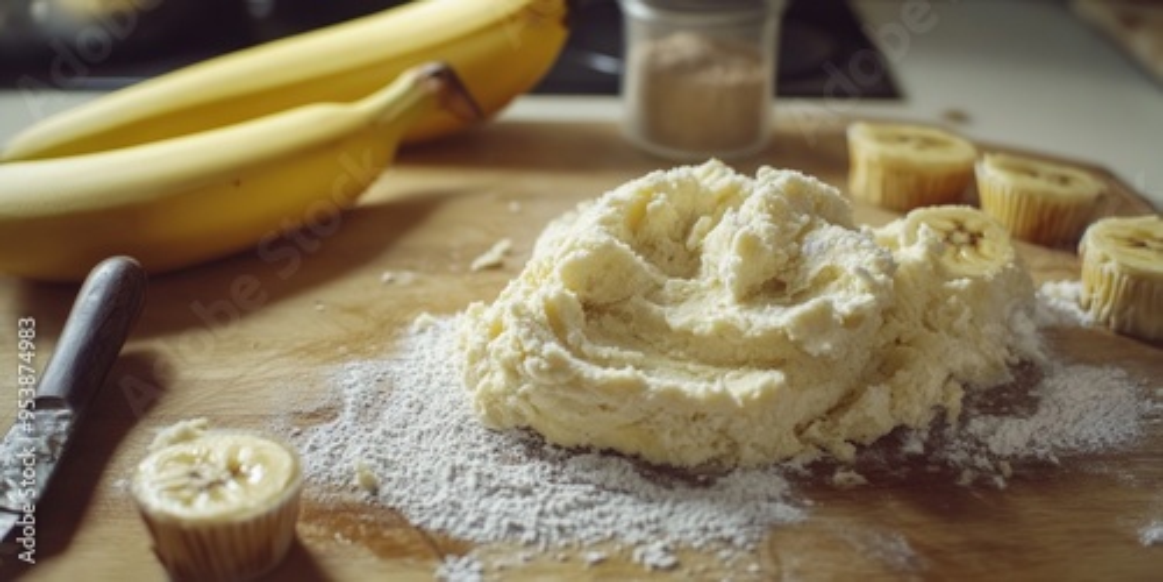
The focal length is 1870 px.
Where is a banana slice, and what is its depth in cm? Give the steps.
Pixel: (959, 240)
Edges: (898, 222), (1015, 259)
Span in pixels = √((1015 - 898)² + (259 - 222)²) = 123 px
Real span ≈ 3.2 cm
Distance from the camera = focal length × real span / span in pixels = 1870 × 3.2 / 123 = 48.7 cm
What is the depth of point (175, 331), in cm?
47.8
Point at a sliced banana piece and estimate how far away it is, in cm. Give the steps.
Pixel: (908, 166)
Edges: (850, 159), (971, 171)
Span in pixels = √((971 - 850)² + (171 - 159)²) = 122 px
Real span ≈ 3.6 cm
Distance from the camera = focal length × real span / span in pixels = 1870 × 3.6 / 122 = 55.2 cm
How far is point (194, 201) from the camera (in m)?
0.50
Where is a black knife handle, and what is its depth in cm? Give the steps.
Pixel: (94, 334)
Edges: (54, 403), (131, 259)
Span in pixels = √((131 - 54)² + (403 - 259)²) = 163 px
Real span ≈ 3.9 cm
Distance from the camera = focal length × real span / span in pixels = 1870 × 3.9 / 163 = 44.7 cm
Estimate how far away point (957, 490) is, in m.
0.42
